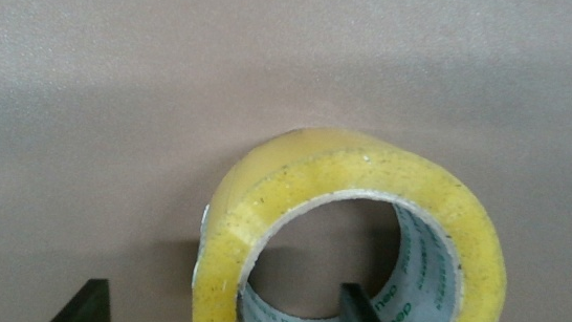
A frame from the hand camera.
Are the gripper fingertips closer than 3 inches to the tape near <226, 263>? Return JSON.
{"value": true}

